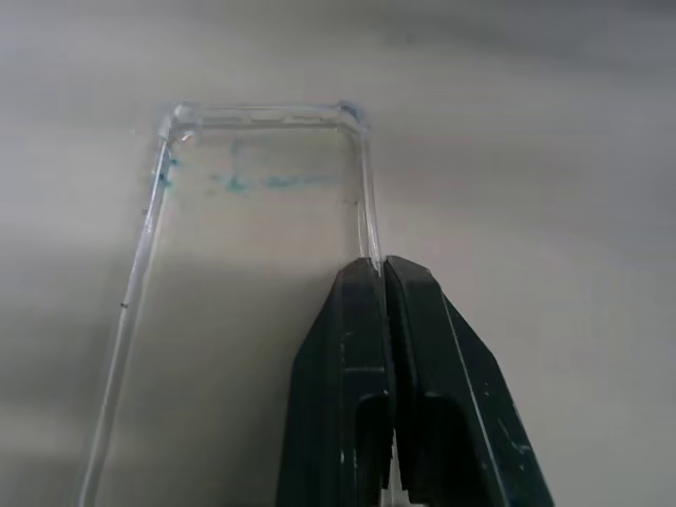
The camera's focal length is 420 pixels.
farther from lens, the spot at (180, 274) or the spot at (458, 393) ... The spot at (180, 274).
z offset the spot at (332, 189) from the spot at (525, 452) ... 6.2 cm.
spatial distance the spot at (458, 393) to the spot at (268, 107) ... 10.7 cm.
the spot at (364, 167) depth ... 11.8 cm.
